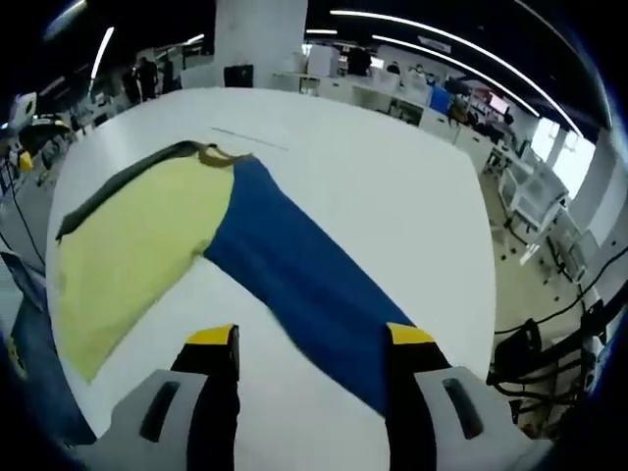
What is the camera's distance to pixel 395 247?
0.837 feet

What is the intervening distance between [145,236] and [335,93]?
2338 mm

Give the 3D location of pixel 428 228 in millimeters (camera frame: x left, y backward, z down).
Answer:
(-185, -288, -13)

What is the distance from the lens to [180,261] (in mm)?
201

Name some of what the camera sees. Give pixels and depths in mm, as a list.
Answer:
- blue sleeve (304, 285): 204 mm

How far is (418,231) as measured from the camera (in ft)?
0.922

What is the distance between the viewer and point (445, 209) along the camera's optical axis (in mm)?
331

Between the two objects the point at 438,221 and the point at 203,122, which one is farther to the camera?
the point at 203,122

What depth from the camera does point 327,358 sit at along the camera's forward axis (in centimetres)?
15.8

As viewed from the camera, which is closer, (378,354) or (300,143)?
(378,354)

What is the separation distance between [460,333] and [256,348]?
0.736 feet

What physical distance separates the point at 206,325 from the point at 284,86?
10.001 feet

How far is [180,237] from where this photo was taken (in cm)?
22.6

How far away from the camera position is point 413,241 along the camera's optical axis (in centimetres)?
26.6

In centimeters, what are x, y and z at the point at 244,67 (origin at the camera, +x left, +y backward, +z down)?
(85.0, -194.8, -221.2)

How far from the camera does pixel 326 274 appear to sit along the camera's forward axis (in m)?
0.214

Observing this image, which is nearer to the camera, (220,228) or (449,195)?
(220,228)

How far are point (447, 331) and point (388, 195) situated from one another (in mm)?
235
